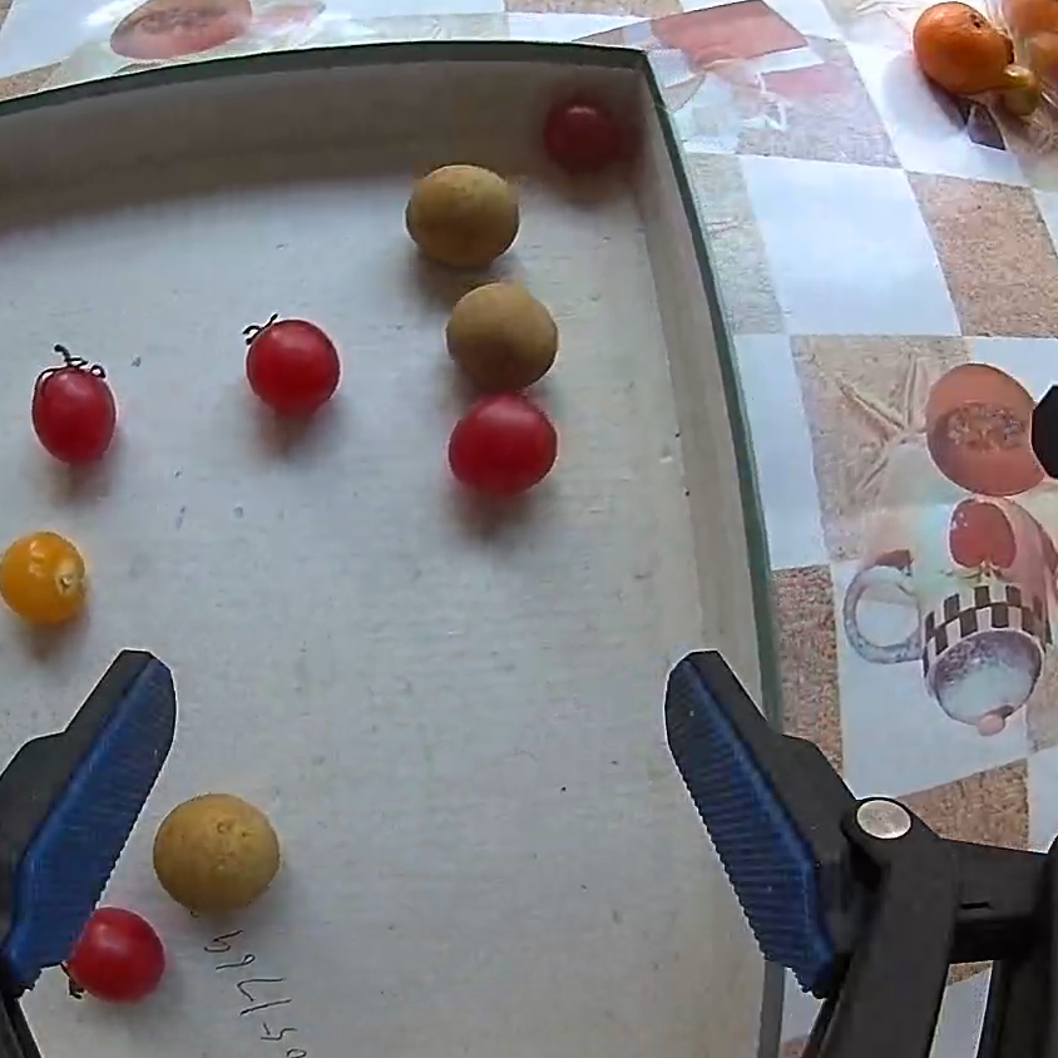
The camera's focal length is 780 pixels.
Q1. To make the brown fruit at (498,330)'s bounding box enclose the orange at (958,47) as well, do you extend it on the left or right side?
A1. right

Q2. Asked which side of the brown fruit at (498,330) the orange at (958,47) is on, which answer would be a lie, right or left?
A2. left

